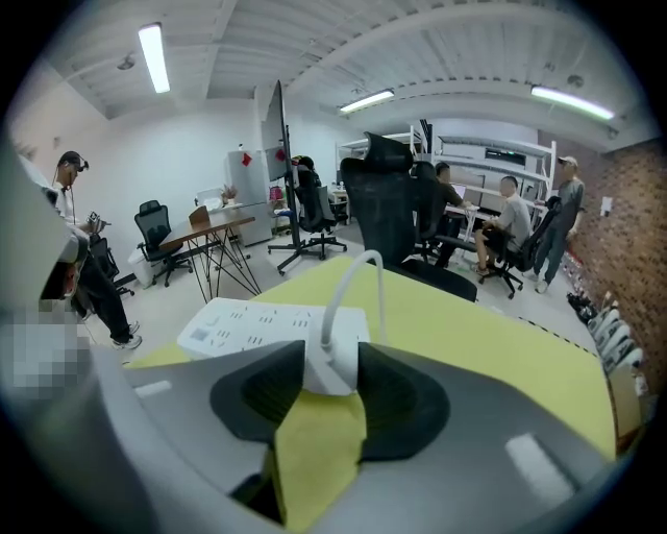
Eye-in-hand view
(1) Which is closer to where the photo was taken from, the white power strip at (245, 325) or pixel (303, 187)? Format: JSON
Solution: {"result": "white power strip at (245, 325)"}
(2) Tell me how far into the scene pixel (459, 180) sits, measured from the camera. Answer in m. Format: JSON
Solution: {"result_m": 2.937}
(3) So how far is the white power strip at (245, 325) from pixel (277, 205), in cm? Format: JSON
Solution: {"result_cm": 267.9}
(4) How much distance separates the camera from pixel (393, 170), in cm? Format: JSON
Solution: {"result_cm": 67.8}
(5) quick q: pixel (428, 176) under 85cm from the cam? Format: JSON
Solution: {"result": false}
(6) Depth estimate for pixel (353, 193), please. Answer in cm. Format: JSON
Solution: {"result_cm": 59.9}
